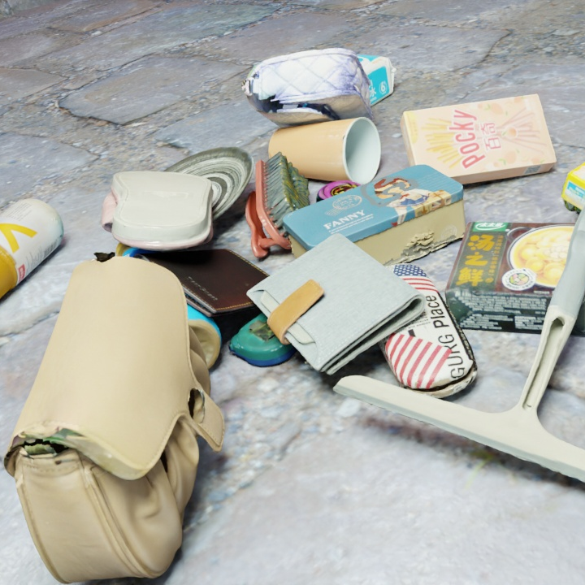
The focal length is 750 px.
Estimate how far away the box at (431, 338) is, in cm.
60.7
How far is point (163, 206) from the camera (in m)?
0.71
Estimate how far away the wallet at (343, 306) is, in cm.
60.3
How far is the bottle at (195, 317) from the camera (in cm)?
69.4
